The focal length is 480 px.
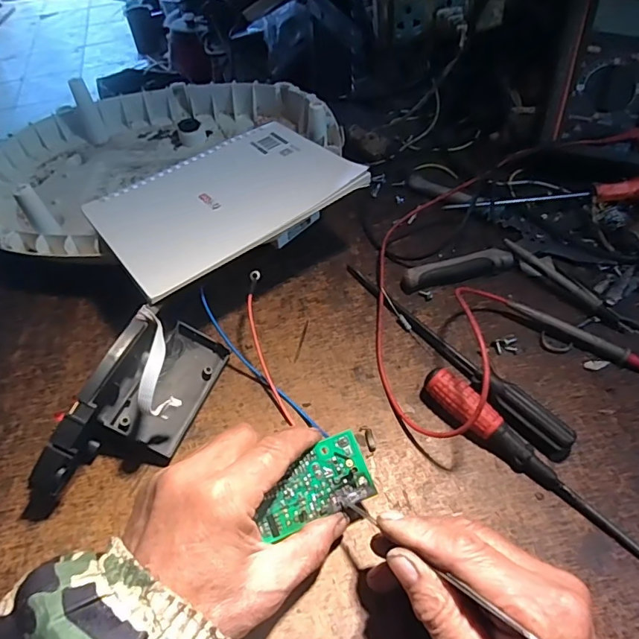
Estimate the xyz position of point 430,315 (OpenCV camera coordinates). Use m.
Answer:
(0.094, -0.003, 0.406)

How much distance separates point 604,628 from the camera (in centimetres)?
26.9

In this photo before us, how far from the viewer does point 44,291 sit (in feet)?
1.396

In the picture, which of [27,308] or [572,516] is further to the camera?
[27,308]

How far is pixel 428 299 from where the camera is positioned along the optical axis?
0.415 metres

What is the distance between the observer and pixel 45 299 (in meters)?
0.421

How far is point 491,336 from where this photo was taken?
1.283ft

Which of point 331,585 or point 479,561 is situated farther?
point 331,585

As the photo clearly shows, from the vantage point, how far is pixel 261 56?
1.895 m

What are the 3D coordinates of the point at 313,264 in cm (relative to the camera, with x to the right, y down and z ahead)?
(-0.5, -5.1, 44.4)

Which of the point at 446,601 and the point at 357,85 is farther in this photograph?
the point at 357,85

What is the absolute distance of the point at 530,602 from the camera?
204 mm

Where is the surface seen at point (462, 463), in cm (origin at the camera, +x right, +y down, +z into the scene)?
(9.8, 9.9, 32.8)

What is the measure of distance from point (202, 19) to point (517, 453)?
2.470 metres

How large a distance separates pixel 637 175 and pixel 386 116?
0.944 feet

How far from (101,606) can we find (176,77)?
8.188 feet

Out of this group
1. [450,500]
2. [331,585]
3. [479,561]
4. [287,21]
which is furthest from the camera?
[287,21]

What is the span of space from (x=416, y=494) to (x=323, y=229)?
0.267 metres

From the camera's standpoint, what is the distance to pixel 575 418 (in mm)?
346

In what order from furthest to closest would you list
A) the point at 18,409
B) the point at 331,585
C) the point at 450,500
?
1. the point at 18,409
2. the point at 450,500
3. the point at 331,585

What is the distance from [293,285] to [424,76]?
0.340 meters

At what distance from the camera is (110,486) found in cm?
32.2
